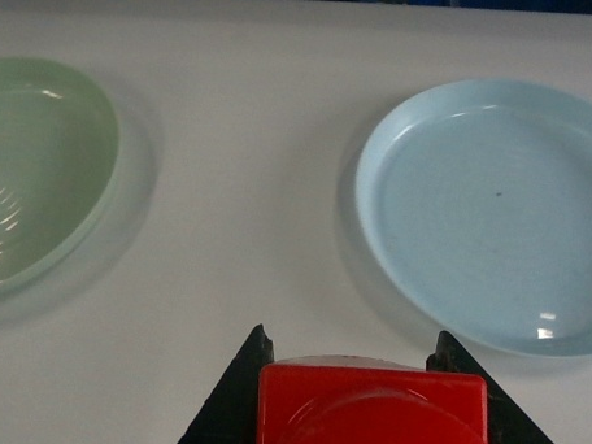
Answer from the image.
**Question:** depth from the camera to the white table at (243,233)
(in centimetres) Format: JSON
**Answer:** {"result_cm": 30}

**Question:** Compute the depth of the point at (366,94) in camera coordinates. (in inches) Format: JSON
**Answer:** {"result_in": 14}

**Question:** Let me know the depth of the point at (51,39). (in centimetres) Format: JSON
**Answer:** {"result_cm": 40}

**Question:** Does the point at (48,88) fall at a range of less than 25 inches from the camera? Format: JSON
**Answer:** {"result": true}

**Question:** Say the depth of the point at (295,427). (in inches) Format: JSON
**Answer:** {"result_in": 3}

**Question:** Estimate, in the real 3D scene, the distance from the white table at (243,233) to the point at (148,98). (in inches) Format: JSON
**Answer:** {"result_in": 5}

